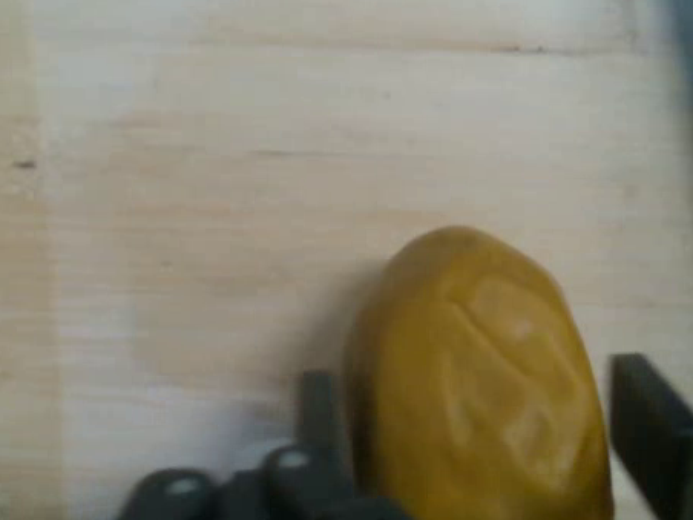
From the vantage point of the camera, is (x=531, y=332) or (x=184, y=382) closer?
(x=531, y=332)

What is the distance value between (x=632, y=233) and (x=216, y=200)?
10.9 cm

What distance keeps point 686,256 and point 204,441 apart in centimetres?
13.2

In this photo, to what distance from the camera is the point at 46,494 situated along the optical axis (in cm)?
21.9

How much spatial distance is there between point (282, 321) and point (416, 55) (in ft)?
0.27

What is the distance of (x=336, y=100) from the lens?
0.821 feet

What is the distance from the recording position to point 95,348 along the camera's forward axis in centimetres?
22.9

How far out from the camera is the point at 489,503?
0.521ft

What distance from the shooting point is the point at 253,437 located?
22.6 cm

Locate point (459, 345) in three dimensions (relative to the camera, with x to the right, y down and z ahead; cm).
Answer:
(2.1, 1.6, 17.3)

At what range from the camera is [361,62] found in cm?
25.4

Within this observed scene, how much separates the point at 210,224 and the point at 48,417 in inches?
2.45

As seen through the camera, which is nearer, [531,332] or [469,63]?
[531,332]

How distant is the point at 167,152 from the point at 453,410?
11.5 centimetres

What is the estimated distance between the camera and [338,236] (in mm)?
241

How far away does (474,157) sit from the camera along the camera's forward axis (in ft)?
0.82

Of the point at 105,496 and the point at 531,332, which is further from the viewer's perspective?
the point at 105,496

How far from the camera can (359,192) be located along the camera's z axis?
0.24 m

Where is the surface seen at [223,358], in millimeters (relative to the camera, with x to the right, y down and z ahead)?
(-31, 25, 231)

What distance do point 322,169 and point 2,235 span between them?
0.08 metres

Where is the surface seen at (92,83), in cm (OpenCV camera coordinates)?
(-6.8, -4.7, 24.6)
